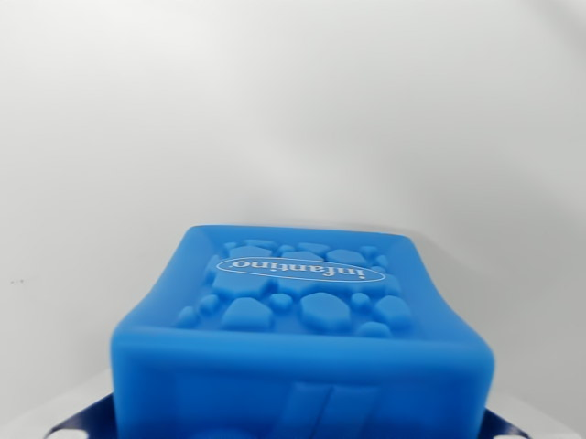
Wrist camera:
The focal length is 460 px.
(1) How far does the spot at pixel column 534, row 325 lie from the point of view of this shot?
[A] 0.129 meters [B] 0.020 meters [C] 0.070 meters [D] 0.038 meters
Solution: [A]
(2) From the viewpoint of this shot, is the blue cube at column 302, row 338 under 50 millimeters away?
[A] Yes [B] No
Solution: [B]
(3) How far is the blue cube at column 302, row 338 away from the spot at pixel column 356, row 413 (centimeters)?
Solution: 1.5 centimeters
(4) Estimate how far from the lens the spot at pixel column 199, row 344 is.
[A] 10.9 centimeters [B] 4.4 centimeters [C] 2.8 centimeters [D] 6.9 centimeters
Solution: [D]
